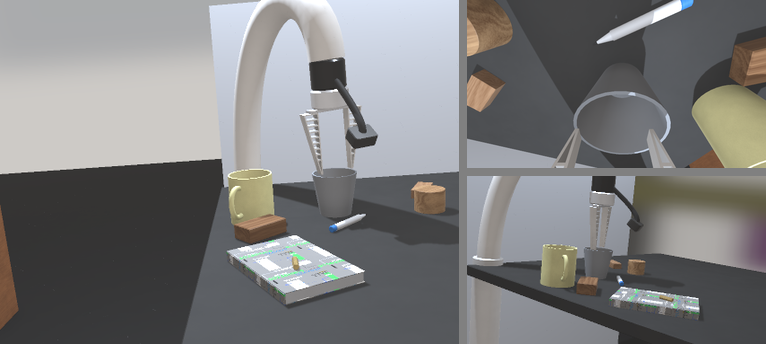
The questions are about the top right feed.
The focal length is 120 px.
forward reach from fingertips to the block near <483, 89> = 78 millimeters
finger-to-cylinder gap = 164 millimeters
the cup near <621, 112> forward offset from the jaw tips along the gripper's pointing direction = 55 millimeters
